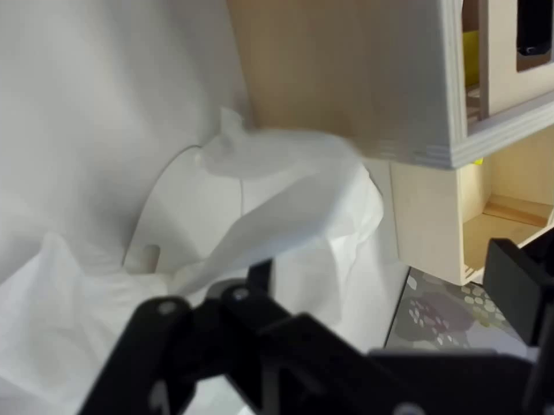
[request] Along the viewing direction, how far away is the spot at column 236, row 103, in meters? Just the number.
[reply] 0.246
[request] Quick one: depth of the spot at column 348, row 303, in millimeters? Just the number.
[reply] 332
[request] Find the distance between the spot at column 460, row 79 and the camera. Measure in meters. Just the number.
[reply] 0.137
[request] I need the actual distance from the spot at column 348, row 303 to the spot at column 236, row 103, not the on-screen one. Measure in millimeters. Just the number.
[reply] 180
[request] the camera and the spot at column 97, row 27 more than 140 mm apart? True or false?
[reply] true
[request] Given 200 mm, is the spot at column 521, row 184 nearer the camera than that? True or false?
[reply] false
